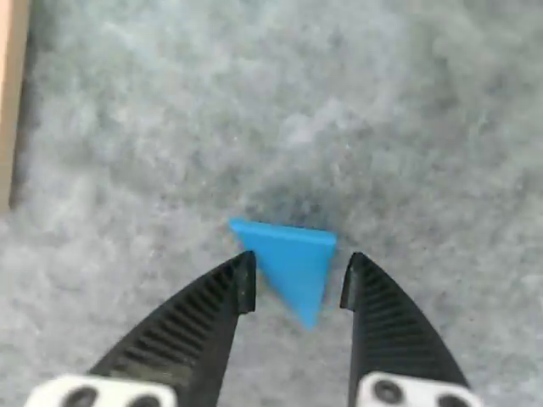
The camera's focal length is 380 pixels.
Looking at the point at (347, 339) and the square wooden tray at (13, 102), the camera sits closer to the square wooden tray at (13, 102).
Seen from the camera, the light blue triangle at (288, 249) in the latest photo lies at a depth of 12.1 cm.
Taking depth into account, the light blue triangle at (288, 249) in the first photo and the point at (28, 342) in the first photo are 9.7 cm apart.
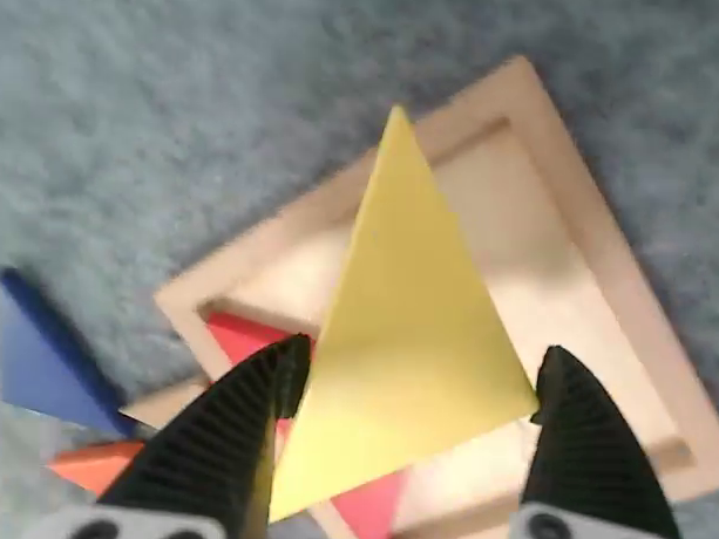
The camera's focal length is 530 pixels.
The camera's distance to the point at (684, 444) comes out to 14.2 cm.
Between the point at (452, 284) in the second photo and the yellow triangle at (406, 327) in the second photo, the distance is 1.3 cm.
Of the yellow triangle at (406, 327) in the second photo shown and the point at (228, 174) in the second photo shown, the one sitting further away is the point at (228, 174) in the second photo shown.
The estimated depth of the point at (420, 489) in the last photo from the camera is 16.9 cm.
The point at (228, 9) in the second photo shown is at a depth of 13.7 cm.
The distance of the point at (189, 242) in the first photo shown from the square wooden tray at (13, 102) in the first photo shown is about 6.3 cm.
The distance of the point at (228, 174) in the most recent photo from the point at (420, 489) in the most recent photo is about 11.4 cm.
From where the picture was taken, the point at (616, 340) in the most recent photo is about 14.0 cm away.
